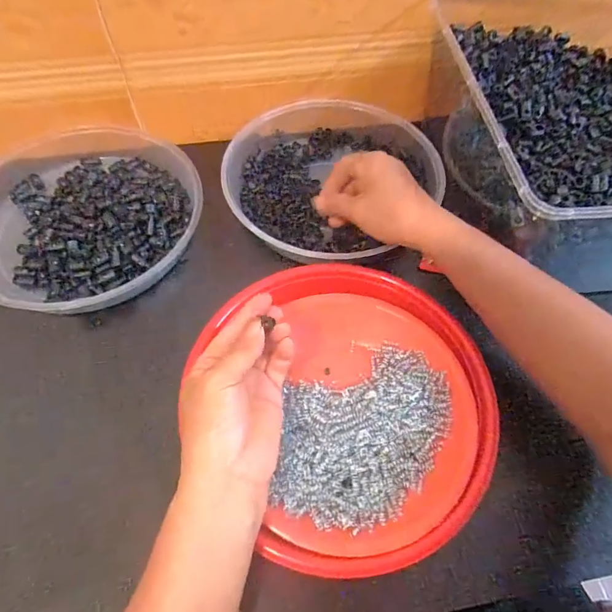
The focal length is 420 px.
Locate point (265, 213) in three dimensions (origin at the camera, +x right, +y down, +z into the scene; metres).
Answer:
(-0.043, -0.098, 0.446)

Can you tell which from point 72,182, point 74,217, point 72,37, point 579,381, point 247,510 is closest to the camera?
point 247,510

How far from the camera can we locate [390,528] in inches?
11.35

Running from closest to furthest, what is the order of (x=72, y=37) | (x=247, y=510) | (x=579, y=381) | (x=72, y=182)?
(x=247, y=510), (x=579, y=381), (x=72, y=182), (x=72, y=37)

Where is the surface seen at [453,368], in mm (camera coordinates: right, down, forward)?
(120, 51, 344)

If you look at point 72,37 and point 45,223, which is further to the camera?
point 72,37

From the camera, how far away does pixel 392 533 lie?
0.940 ft

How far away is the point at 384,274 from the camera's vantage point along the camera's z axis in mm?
386

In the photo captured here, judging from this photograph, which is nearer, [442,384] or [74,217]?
[442,384]

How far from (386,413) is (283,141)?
1.121 feet

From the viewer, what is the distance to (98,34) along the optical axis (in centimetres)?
71.5

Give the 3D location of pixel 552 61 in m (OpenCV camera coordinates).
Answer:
(0.262, -0.260, 0.450)

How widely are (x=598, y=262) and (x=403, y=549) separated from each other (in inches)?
18.45

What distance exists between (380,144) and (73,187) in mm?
346

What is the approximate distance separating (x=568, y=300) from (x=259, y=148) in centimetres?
35.6

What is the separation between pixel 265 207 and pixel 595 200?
29.7cm

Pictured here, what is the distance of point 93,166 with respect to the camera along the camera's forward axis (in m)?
0.48

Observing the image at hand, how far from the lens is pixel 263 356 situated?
30.7cm

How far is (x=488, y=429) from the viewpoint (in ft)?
1.05

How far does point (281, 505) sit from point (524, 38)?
50.2cm

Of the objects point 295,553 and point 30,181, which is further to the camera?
point 30,181

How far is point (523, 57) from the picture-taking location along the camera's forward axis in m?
0.43

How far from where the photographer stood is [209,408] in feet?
0.80
